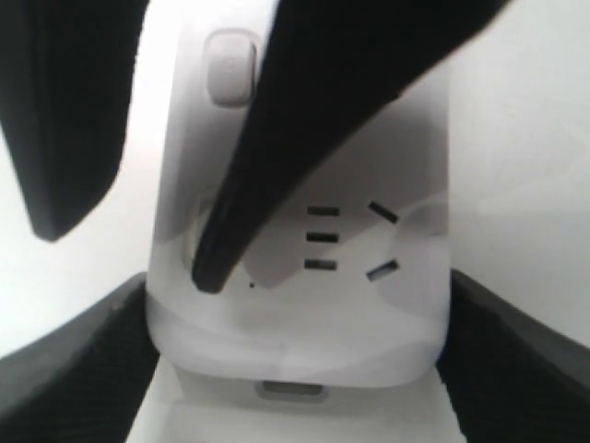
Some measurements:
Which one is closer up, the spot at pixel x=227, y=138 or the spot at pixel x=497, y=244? Pretty sure it's the spot at pixel x=227, y=138.
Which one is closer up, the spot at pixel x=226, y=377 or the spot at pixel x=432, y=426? Pretty sure it's the spot at pixel x=226, y=377.
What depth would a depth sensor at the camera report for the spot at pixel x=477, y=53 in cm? 14.7 cm from the camera.
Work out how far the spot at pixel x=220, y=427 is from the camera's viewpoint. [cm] About 12.6 cm.
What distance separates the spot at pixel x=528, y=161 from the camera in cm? It's 13.9 cm away.
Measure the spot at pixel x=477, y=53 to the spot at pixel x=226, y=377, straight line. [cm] 12.3 cm or so.
